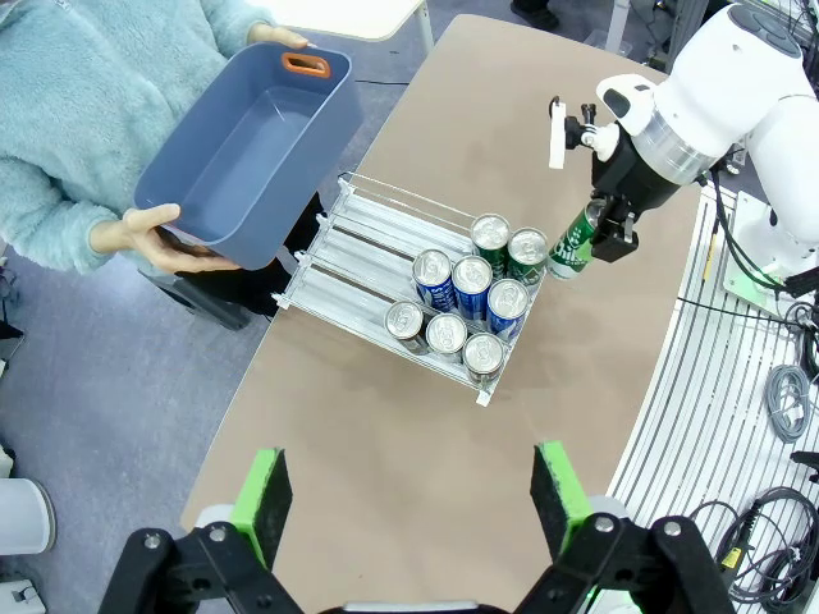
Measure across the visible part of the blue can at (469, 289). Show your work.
Actual size ≈ 4.1 cm
Edges: (455, 287), (488, 292)
Size in the image = √((488 − 455)² + (292 − 287)²) = 33 px
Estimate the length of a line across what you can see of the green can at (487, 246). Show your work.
Actual size ≈ 4.1 cm
Edges: (474, 246), (506, 246)
Size in the image = 506 − 474 = 32 px
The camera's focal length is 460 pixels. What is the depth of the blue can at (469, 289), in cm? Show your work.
Depth = focal length × actual size / size in the image = 460 × 4.1 / 33 = 57.2 cm
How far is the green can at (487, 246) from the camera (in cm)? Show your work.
Depth = focal length × actual size / size in the image = 460 × 4.1 / 32 = 58.9 cm
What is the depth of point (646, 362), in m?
0.643
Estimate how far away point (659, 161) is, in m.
0.358
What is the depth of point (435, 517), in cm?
63.2
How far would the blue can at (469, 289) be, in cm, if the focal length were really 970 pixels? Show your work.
Depth = focal length × actual size / size in the image = 970 × 4.1 / 33 = 120.5 cm
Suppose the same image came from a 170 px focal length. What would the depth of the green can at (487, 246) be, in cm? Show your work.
Depth = focal length × actual size / size in the image = 170 × 4.1 / 32 = 21.8 cm
